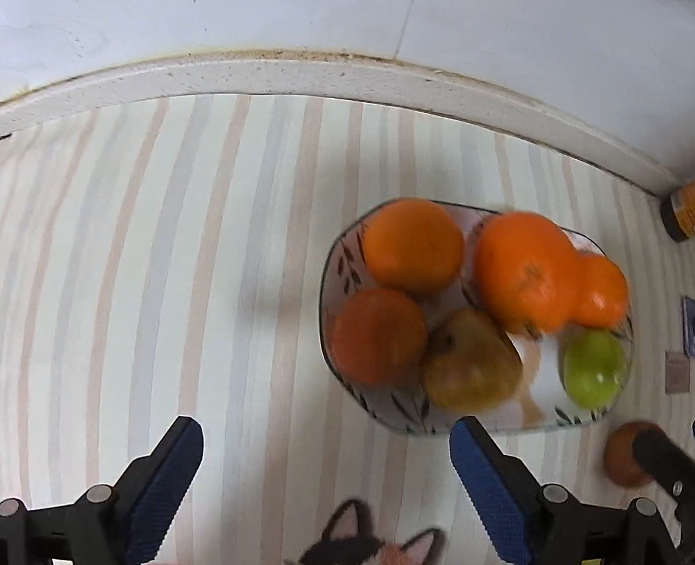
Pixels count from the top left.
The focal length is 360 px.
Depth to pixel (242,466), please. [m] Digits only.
0.207

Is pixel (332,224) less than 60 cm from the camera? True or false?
true

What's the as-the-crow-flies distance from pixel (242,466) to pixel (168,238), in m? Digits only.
0.173

